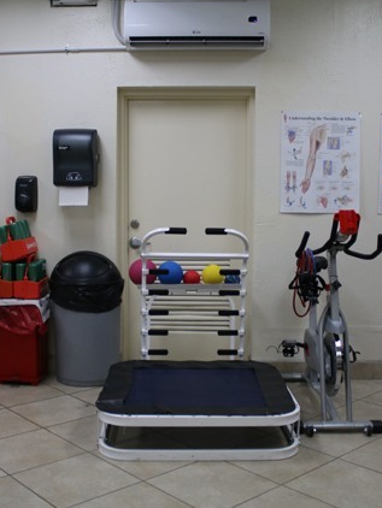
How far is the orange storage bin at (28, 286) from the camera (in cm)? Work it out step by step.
Opposite edges: (13, 291), (48, 287)
Real size ≈ 25.3 cm
Apparent size = √((48 − 13)² + (291 − 287)²) = 35 px
Focal length ≈ 580 px
Distance = focal length × real size ÷ apparent size = 580 × 25.3 ÷ 35 = 419.3 cm
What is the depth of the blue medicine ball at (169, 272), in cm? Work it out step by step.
Opposite edges: (158, 275), (183, 275)
Real size ≈ 16.8 cm
Apparent size = 183 − 158 = 25 px
Distance = focal length × real size ÷ apparent size = 580 × 16.8 ÷ 25 = 389.8 cm
